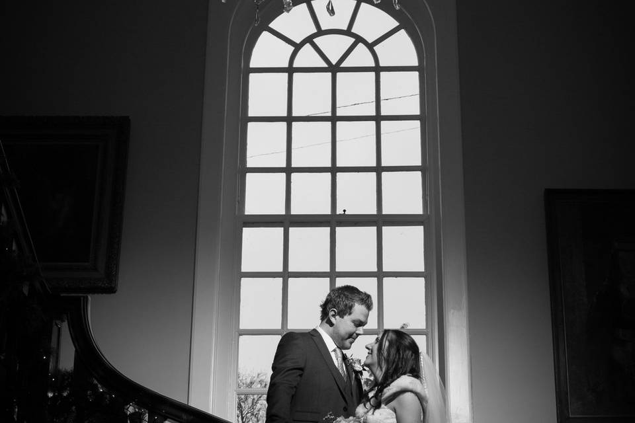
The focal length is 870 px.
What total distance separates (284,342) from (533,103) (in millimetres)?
2977

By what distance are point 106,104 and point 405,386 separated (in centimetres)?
354

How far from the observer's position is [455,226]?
6355 mm

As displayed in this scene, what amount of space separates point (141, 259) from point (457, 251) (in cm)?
231

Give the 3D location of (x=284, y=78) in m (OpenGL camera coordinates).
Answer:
(-0.27, 1.09, -7.07)

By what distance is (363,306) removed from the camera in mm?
4984

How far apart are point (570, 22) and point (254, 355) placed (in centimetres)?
356

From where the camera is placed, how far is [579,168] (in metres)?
6.47

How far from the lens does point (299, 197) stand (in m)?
6.75

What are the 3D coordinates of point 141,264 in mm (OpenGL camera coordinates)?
(-1286, -390, -6348)

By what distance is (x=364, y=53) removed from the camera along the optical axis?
712 centimetres

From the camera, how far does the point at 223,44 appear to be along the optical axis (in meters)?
6.81

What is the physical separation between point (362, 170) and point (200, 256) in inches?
56.7

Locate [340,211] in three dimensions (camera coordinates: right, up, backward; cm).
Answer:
(18, 0, -671)

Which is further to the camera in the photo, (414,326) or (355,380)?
(414,326)

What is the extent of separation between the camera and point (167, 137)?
6.62m

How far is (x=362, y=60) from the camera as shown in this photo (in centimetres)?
709

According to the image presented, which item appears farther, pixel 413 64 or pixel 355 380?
pixel 413 64

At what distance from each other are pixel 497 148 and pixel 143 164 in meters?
2.68

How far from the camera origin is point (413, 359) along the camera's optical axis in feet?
15.0

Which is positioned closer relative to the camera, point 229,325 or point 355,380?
point 355,380
